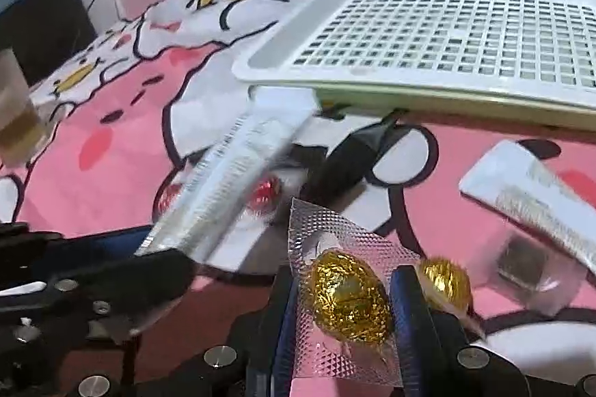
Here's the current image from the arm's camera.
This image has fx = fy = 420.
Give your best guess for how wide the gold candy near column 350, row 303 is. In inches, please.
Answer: Around 0.8 in across.
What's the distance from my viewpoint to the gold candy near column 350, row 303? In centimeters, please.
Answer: The camera is 11.0 cm from the gold candy near column 350, row 303.
